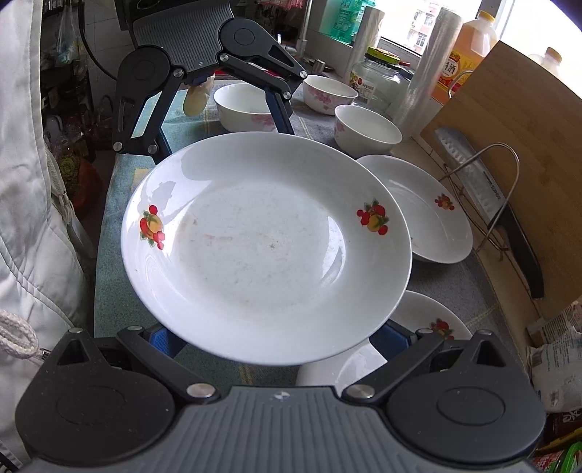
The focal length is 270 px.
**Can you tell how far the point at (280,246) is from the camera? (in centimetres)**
~16.3 cm

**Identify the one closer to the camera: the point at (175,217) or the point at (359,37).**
The point at (175,217)

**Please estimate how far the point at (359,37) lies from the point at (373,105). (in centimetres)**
~19.1 cm

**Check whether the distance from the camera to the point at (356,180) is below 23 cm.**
Yes

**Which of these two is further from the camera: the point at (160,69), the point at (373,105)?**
The point at (373,105)

